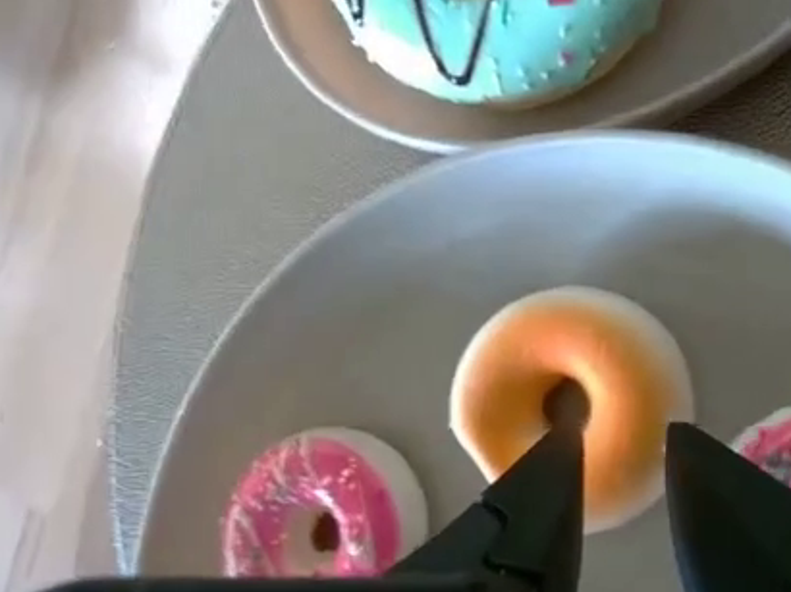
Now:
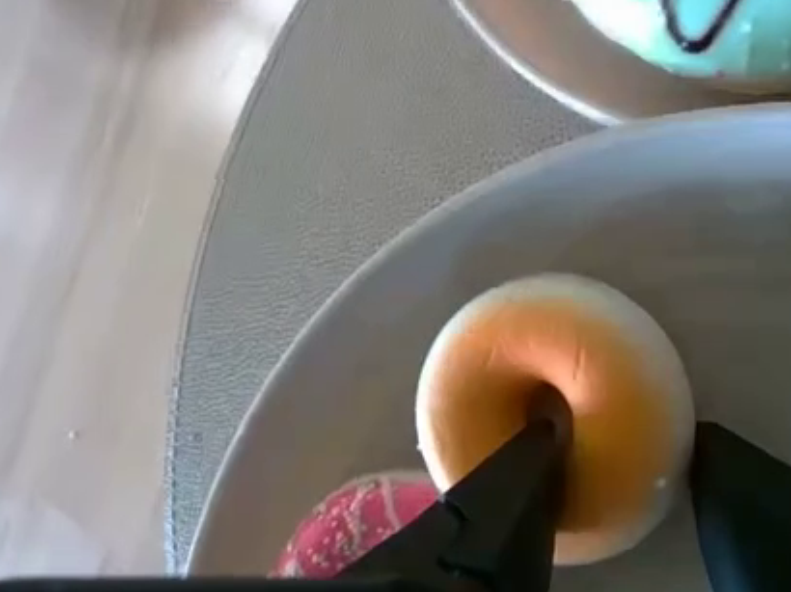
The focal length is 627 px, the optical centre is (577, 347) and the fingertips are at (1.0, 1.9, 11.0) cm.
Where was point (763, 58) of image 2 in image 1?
[509, 83]
